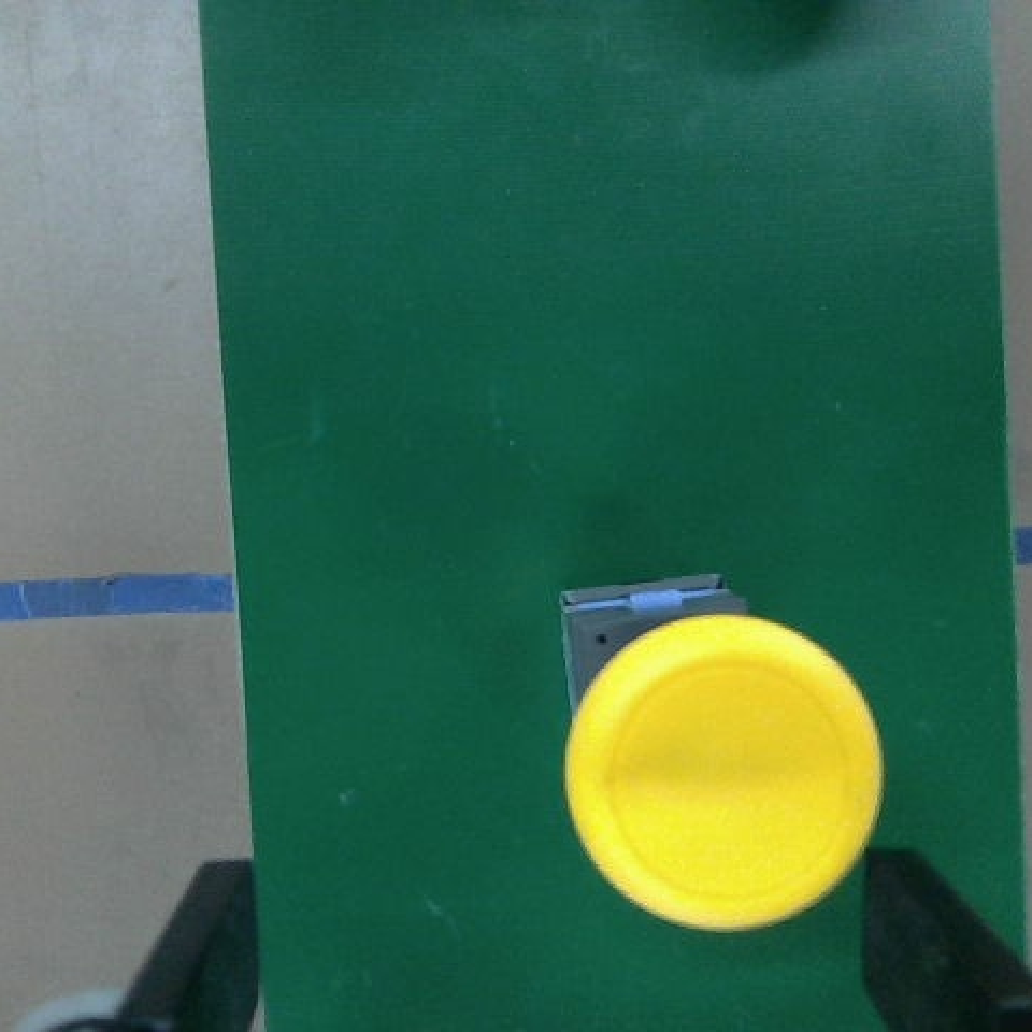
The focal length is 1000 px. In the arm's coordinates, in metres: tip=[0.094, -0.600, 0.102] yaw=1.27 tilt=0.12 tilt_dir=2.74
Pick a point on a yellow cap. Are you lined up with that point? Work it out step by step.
Yellow cap: at (721, 751)
Where the gripper would land: (539, 817)
Offset right in the picture ≈ 0.020 m
Offset up in the picture ≈ 0.025 m
Picture right, in the arm's axes = (cos(yaw), sin(yaw)) = (cos(1.27), sin(1.27)) = (0.296, 0.955)
Picture up, in the arm's axes = (-sin(yaw), cos(yaw)) = (-0.955, 0.296)
Move = offset right × picture right + offset up × picture up = 0.020 × (0.296, 0.955) + 0.025 × (-0.955, 0.296) = (-0.018, 0.026) m
Target = tip + move = (0.094, -0.600) + (-0.018, 0.026) = (0.076, -0.574) m
Length of the move = √((-0.018)² + 0.026²) = 0.032 m
Lined up (within 0.02 m)? 0.032 ≥ 0.02, so no
